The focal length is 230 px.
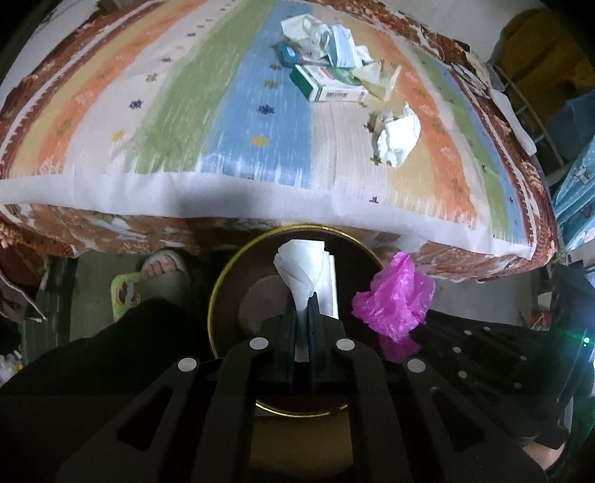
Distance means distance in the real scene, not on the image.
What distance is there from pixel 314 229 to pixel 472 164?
1.310 ft

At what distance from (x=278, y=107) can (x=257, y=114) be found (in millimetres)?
32

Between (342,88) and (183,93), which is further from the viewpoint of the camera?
(342,88)

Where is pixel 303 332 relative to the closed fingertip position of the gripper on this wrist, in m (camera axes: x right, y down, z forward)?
(0.001, 0.008, -0.023)

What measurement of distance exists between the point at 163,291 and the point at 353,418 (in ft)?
1.474

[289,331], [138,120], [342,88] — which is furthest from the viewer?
[342,88]

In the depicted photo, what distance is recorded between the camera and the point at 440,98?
441mm

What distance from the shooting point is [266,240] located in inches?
10.61

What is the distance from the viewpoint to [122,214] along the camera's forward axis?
20.6 centimetres

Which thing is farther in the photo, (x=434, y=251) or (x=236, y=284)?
(x=434, y=251)

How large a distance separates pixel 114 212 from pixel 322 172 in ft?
0.837

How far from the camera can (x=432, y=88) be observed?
1.460 ft

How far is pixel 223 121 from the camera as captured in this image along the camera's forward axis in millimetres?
231

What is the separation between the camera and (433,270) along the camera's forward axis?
53.0 cm

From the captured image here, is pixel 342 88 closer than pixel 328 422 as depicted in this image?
No

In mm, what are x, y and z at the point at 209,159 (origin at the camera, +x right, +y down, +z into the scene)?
(-96, -90, 214)

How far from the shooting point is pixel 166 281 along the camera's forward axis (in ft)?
1.324

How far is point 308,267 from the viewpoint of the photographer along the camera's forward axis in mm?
130

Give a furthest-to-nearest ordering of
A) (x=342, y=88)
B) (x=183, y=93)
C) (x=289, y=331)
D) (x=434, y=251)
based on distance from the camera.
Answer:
(x=434, y=251), (x=342, y=88), (x=183, y=93), (x=289, y=331)

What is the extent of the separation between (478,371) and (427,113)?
1.605 ft

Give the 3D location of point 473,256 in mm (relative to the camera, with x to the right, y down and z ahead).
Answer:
(350, 22, 368)

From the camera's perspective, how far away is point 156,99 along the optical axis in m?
0.215

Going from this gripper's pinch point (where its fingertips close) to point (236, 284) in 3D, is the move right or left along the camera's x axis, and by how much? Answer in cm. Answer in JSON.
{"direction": "left", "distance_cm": 7.8}

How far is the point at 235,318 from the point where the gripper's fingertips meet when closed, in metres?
0.173

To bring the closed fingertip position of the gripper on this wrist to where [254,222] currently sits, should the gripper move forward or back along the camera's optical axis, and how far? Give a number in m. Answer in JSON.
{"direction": "forward", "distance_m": 0.136}

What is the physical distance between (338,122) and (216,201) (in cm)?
18.9

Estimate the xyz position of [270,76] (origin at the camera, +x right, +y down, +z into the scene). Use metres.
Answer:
(-0.046, -0.256, 0.275)
